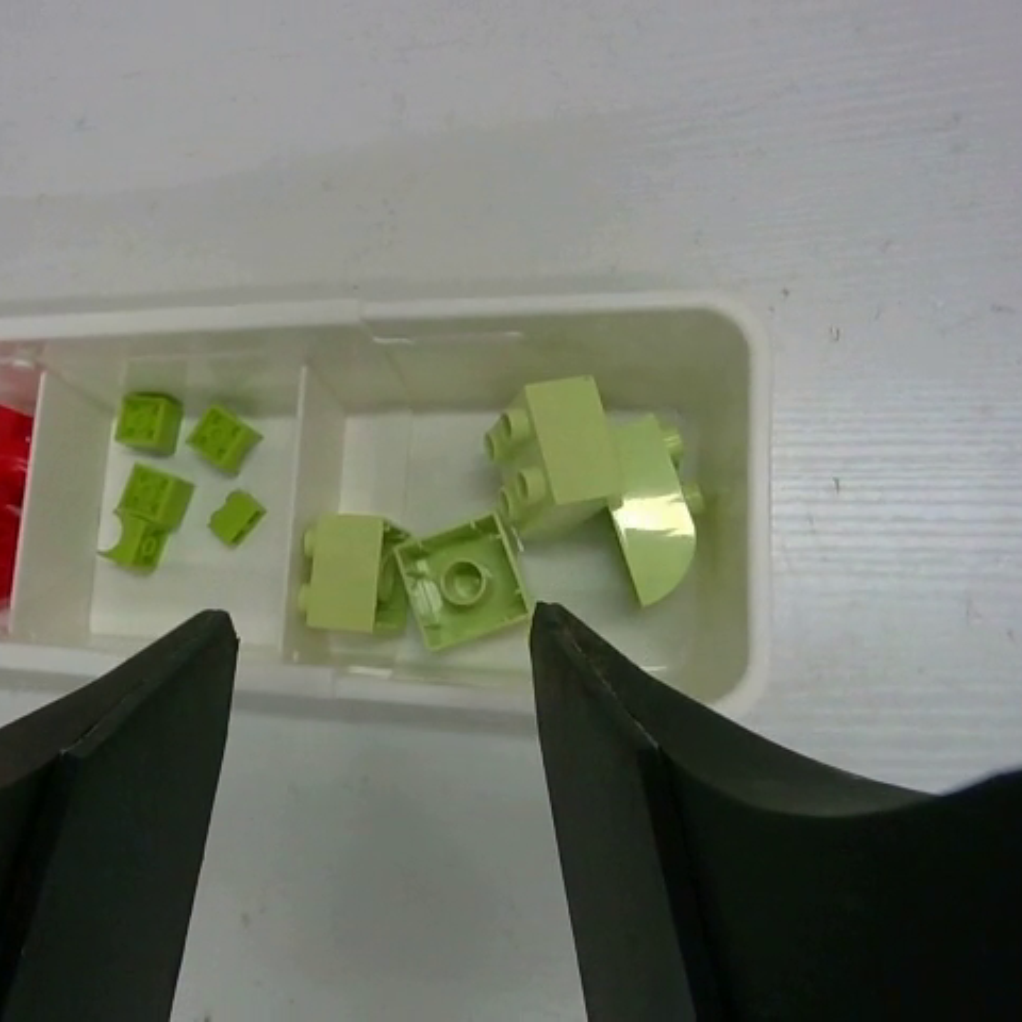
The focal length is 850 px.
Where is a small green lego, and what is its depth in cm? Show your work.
Position in the image: (220, 437)
Edges: (207, 461), (238, 417)
Span in pixels = √((238 − 207)² + (461 − 417)²) = 54 px
Actual span ≈ 1.7 cm
Depth = focal length × actual span / span in pixels = 850 × 1.7 / 54 = 26.8 cm
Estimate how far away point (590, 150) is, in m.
0.27
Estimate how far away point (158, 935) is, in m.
0.10
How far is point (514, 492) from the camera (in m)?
0.22
